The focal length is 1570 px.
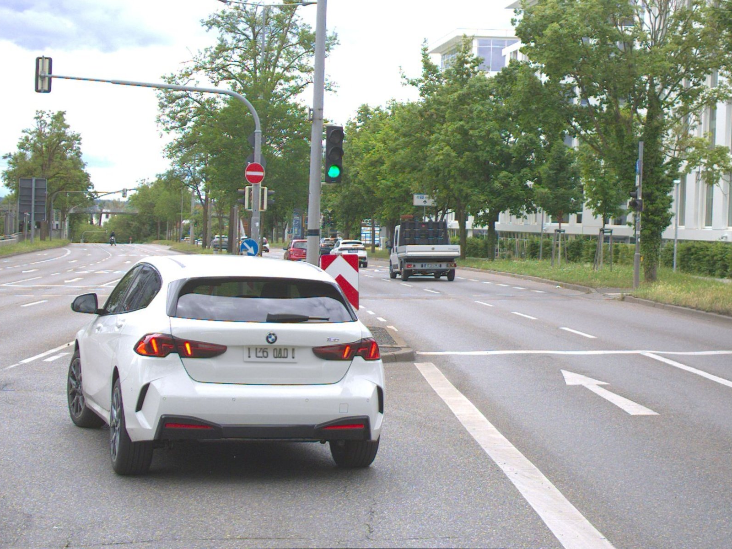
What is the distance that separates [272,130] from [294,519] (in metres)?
41.1

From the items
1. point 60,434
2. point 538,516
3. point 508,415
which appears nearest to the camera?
point 538,516

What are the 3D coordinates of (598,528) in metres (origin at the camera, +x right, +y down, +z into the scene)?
(1.31, 1.42, 8.84)

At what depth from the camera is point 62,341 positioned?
23599 mm

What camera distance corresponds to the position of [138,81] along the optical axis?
43.2 m

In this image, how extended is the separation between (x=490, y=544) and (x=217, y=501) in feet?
6.98

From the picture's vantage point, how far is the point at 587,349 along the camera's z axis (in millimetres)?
23223

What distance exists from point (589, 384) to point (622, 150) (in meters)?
32.7

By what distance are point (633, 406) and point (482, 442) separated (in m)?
3.22

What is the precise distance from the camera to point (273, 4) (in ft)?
191

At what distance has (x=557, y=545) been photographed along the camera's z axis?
8330 millimetres

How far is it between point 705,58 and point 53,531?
42.8 meters

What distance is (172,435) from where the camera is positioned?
31.3ft

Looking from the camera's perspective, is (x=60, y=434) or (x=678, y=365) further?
(x=678, y=365)

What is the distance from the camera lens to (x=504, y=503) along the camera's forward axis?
9.65 metres

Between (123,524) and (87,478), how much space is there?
5.74 feet

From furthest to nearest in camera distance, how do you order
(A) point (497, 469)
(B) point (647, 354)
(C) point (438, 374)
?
1. (B) point (647, 354)
2. (C) point (438, 374)
3. (A) point (497, 469)

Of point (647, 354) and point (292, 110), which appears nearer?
point (647, 354)

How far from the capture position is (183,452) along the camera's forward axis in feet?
31.2

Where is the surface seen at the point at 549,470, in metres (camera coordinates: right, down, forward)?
(1.31, 1.39, 11.13)

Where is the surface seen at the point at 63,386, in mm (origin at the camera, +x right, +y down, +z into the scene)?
(-3265, 1207, 16938)

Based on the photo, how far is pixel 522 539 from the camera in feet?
27.9

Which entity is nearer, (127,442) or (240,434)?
(240,434)
